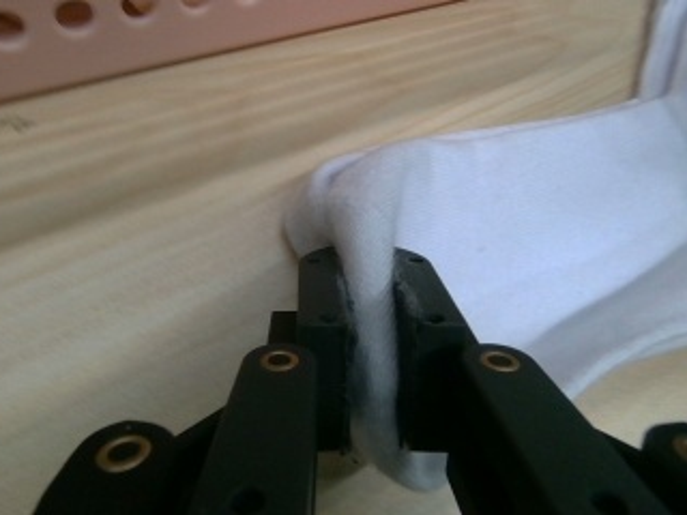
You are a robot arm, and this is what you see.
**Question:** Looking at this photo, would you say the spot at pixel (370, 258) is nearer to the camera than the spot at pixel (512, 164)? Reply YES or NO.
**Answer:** YES

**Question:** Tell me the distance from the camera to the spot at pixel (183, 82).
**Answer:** 13.4 centimeters

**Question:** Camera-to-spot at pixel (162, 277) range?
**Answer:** 10.9 centimeters

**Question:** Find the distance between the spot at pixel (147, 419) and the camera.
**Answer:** 9.6 centimeters

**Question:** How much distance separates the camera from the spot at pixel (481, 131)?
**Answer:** 14.7 centimeters

